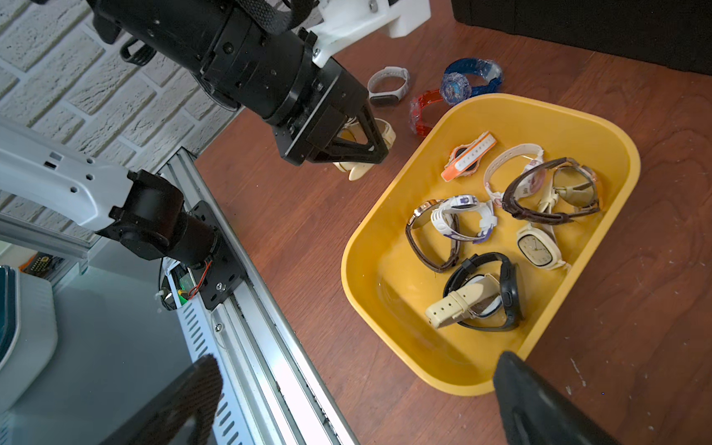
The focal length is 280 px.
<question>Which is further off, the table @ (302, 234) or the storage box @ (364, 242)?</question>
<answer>the table</answer>
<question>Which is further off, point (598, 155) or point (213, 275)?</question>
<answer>point (213, 275)</answer>
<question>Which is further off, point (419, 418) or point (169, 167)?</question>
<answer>point (169, 167)</answer>
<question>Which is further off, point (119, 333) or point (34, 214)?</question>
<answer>point (34, 214)</answer>
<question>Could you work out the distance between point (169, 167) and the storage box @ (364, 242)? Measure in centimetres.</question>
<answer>about 55.3 centimeters</answer>
